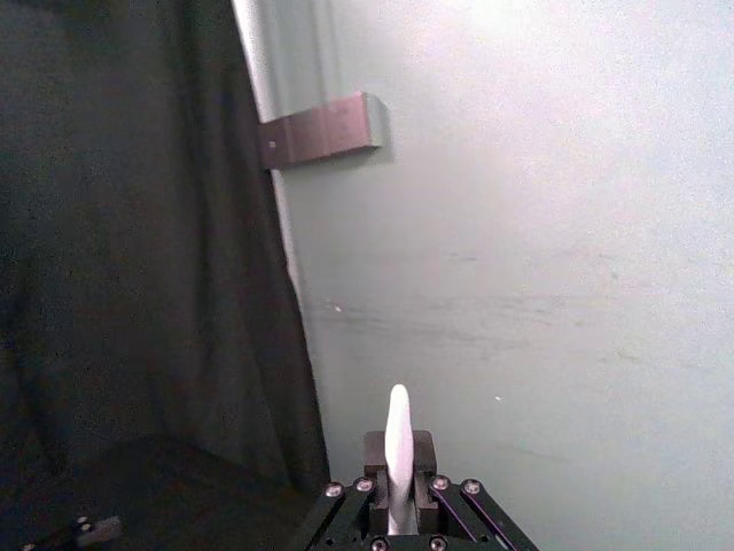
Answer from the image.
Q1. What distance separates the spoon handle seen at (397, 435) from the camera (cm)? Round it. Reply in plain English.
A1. The depth of the spoon handle seen at (397, 435) is 15 centimetres.

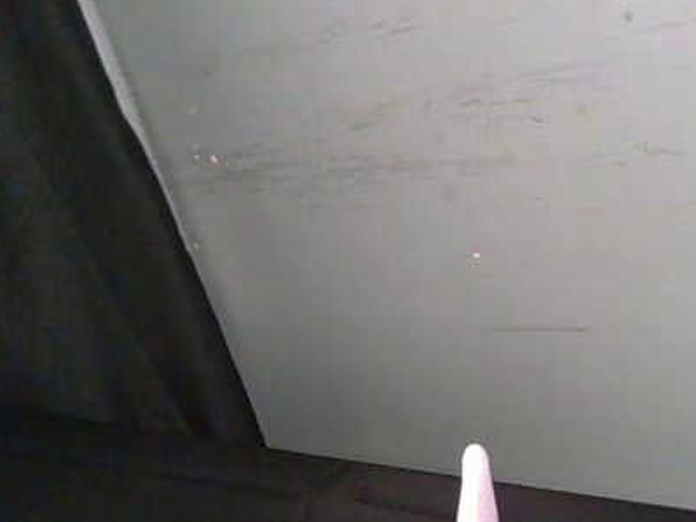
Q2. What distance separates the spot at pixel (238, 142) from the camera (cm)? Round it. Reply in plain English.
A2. The depth of the spot at pixel (238, 142) is 85 centimetres.

